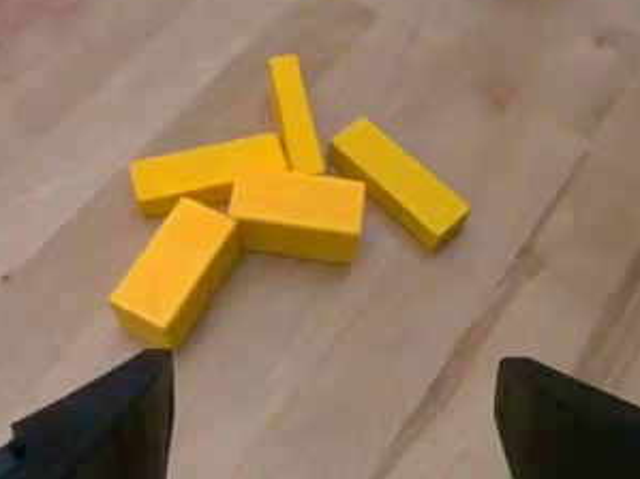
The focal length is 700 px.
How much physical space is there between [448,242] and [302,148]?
8.5 centimetres

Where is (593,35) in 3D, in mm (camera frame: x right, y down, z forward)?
(161, -120, 426)

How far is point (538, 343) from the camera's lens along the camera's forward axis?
0.322 meters

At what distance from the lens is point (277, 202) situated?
12.40 inches

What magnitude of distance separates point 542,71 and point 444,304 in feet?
0.541

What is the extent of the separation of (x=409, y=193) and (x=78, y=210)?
0.535 ft

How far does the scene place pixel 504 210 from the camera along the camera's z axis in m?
0.357

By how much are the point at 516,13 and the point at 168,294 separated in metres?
0.280

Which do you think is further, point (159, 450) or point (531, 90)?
point (531, 90)

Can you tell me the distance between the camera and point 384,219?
349 millimetres

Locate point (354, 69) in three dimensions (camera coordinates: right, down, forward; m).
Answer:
(0.018, -0.095, 0.398)

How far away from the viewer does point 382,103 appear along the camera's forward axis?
38.7 centimetres

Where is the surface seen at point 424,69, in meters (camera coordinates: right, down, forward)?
(0.058, -0.096, 0.402)

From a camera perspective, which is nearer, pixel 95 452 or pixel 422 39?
pixel 95 452

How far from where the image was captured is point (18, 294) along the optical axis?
0.313 metres

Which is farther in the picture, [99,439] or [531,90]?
[531,90]

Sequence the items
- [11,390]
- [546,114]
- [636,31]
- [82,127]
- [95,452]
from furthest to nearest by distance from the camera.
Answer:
[636,31]
[546,114]
[82,127]
[11,390]
[95,452]

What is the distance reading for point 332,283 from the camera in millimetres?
329

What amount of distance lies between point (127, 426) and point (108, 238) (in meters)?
0.264

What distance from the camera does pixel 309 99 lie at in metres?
0.385

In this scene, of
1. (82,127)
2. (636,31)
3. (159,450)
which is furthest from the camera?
(636,31)

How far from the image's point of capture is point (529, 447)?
0.096 metres

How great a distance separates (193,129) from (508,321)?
0.613ft
